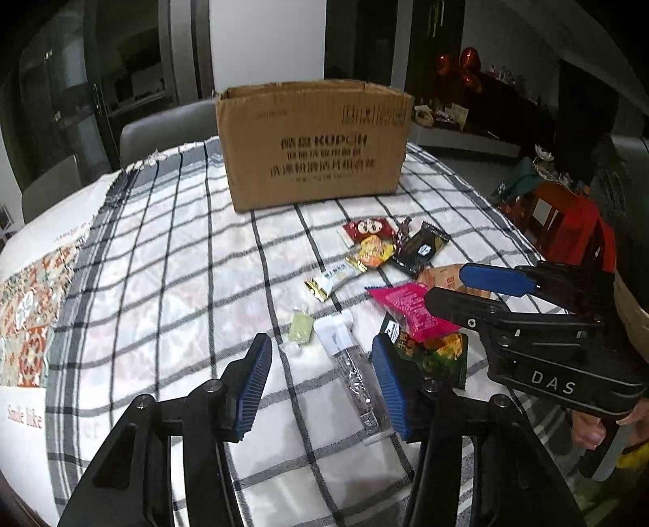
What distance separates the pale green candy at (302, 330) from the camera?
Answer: Approximately 7.9 inches
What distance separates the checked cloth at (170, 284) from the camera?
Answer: Approximately 9.3 inches
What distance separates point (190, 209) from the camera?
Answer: Approximately 12.7 inches
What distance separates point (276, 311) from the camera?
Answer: Approximately 8.7 inches
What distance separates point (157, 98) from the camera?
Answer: Approximately 76.3 inches
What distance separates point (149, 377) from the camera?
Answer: Approximately 6.7 inches
